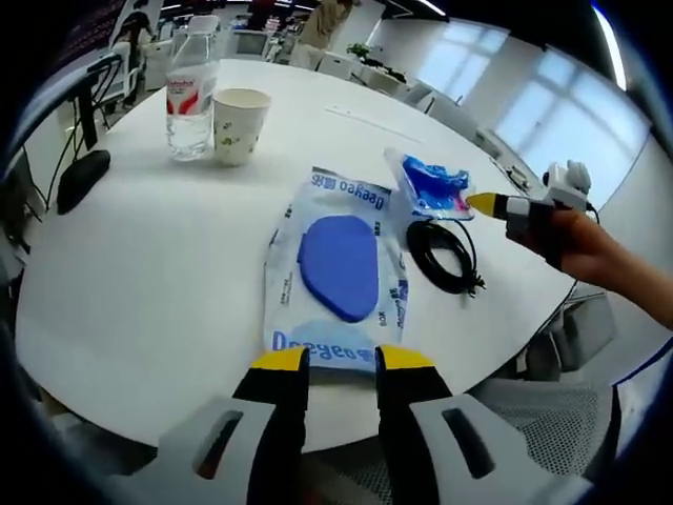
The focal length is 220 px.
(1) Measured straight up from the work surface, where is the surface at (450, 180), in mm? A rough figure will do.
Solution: approximately 68 mm
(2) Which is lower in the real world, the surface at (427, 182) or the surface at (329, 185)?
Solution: the surface at (329, 185)
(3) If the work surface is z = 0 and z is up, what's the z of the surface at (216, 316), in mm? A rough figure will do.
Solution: approximately 0 mm
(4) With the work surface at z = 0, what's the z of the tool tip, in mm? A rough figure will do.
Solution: approximately 37 mm
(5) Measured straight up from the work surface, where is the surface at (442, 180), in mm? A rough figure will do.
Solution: approximately 64 mm
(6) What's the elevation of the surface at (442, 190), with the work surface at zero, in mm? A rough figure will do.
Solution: approximately 54 mm
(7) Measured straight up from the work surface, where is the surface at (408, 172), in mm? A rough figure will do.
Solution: approximately 55 mm
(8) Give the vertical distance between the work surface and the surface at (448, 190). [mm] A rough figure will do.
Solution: approximately 57 mm
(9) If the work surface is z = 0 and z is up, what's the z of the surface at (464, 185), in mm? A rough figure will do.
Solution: approximately 71 mm
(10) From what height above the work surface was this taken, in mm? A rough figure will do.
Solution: approximately 158 mm
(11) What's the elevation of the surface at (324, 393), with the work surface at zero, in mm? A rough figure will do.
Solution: approximately 0 mm
